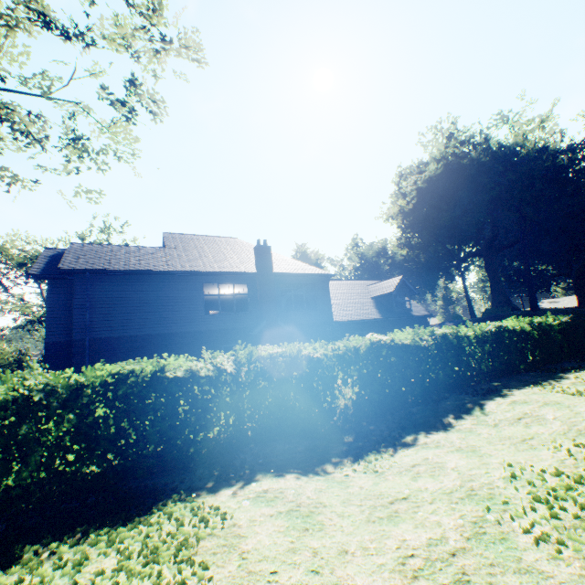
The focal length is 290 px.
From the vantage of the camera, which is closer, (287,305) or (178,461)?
(178,461)

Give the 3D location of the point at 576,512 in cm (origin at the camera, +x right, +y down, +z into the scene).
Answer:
(359, 278, 370)

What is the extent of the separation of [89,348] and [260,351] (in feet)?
35.8

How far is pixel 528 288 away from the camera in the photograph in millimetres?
32656

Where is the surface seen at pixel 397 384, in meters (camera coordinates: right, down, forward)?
(3.47, 3.04, 9.69)

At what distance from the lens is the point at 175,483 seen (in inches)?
221

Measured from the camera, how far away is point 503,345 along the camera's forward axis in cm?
1268

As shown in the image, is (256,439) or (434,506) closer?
(434,506)

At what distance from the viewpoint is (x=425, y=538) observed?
3725mm

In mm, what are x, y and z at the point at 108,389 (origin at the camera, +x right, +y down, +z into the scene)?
(-3835, 2027, 6090)

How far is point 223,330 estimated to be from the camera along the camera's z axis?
17.4 meters

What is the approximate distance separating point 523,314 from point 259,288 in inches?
1171

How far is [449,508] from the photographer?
14.0 feet

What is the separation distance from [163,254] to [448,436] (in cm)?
1728

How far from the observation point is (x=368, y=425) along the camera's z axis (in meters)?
8.65

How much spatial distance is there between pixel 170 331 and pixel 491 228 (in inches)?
1841

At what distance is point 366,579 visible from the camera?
10.3ft

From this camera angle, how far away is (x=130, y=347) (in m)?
15.0

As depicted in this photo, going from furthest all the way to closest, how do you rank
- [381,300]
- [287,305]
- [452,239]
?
[452,239], [287,305], [381,300]

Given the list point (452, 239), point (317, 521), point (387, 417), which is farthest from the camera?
point (452, 239)

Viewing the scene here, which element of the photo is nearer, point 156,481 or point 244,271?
point 156,481

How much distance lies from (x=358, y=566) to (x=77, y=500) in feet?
16.8

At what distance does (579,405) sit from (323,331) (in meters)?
13.9
